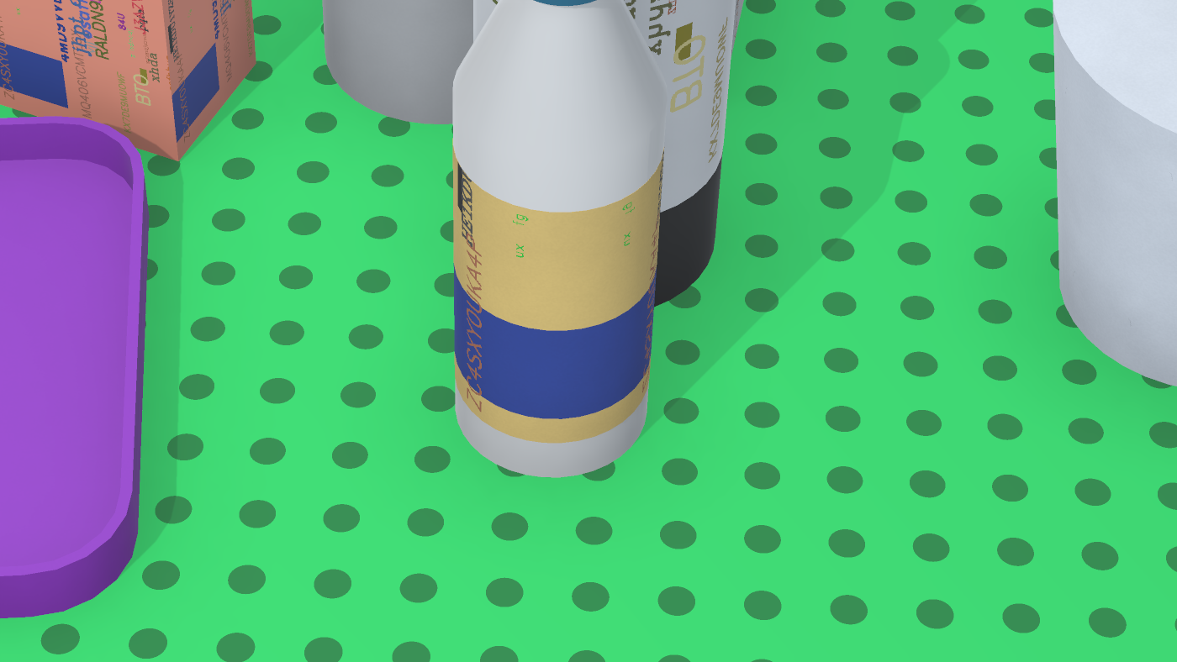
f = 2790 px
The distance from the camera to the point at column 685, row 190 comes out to 826 mm.
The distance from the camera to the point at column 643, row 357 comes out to 792 mm.
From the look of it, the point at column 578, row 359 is 770 mm from the camera.
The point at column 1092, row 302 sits 834 mm from the camera.
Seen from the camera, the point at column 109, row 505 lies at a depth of 788 mm.
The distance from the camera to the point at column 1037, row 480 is 809 mm.
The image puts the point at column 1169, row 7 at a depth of 788 mm.
